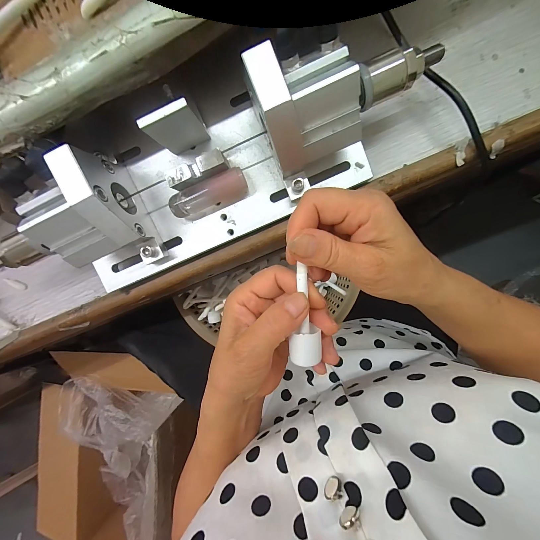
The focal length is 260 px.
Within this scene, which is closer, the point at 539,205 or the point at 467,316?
the point at 467,316

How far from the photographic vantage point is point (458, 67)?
0.784 ft

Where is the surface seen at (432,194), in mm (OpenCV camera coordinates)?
(542, -253, 868)

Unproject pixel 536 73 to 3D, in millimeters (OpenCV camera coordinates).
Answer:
(236, -174, 230)

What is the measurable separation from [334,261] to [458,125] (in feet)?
0.69

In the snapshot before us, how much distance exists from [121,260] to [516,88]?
15.64 inches

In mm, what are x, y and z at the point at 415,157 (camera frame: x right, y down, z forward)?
(136, -105, 242)

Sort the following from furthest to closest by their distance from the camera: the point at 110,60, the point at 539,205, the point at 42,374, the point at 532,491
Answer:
the point at 42,374 > the point at 539,205 > the point at 110,60 > the point at 532,491

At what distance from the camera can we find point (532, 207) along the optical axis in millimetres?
859

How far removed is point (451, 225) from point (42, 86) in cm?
110.8

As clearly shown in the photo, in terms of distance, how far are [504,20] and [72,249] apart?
42.6 centimetres

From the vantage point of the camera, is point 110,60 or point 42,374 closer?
point 110,60

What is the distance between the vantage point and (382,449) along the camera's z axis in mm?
135

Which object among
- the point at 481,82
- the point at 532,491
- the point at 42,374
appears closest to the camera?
the point at 532,491

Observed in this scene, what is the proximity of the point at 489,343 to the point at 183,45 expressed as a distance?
0.949ft

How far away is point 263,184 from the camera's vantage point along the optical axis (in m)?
0.24

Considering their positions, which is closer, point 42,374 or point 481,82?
point 481,82

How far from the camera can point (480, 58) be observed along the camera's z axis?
0.779 ft

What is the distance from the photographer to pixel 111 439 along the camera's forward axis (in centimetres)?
67.8

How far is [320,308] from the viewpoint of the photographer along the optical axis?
159mm

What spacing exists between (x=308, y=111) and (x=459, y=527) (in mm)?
228

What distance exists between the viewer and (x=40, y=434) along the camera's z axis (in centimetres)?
81.4

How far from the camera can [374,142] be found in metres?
0.25
